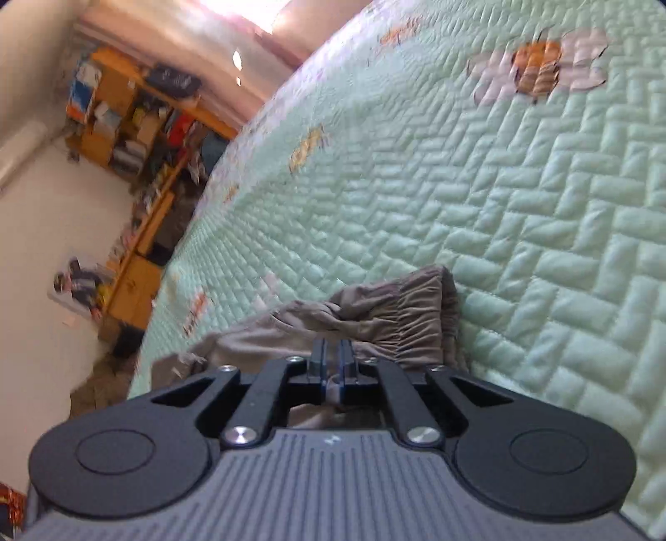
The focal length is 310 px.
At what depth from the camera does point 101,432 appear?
1.84 inches

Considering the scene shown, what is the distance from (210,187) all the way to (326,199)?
121.4 centimetres

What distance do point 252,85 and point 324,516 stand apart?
2525 mm

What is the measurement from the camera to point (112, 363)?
1.46 m

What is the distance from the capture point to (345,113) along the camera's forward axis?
0.41 metres

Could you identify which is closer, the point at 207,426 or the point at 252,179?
the point at 207,426

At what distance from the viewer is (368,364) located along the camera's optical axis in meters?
0.09

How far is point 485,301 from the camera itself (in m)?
0.14

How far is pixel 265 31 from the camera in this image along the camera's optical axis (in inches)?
68.43

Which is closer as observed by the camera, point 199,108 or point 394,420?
point 394,420

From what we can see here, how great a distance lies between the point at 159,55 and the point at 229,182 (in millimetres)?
1900

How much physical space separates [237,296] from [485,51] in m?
0.41

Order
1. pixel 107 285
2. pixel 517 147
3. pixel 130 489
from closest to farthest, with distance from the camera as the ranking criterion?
pixel 130 489, pixel 517 147, pixel 107 285

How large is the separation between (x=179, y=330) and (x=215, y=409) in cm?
57.9

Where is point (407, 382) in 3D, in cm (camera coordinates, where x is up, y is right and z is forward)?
(-3.1, 2.0, 8.0)

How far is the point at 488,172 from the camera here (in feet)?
0.55

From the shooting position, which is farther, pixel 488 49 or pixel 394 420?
pixel 488 49

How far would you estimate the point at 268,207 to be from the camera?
0.46m

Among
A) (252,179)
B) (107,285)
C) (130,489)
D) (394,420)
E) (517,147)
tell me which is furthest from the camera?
(107,285)

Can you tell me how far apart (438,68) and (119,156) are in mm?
2824

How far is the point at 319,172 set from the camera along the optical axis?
1.223ft

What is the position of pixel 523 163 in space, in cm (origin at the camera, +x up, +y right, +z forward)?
(6.2, 11.1, 15.0)

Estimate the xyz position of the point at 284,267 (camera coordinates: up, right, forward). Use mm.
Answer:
(2, -51, 318)
